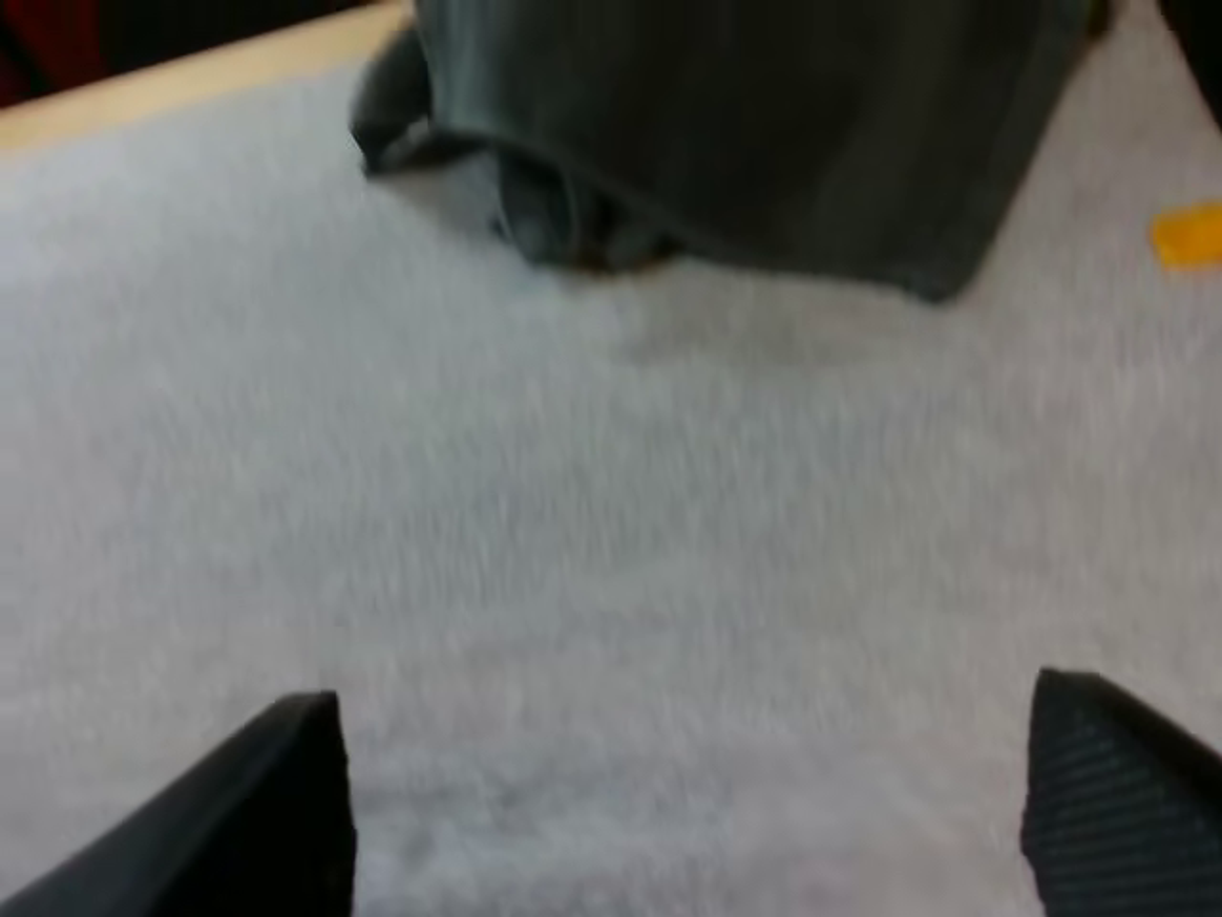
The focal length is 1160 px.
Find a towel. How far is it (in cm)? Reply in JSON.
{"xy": [736, 125], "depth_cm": 40.8}
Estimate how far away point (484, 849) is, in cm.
30.9
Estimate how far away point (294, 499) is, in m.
0.398
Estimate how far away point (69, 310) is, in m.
0.492
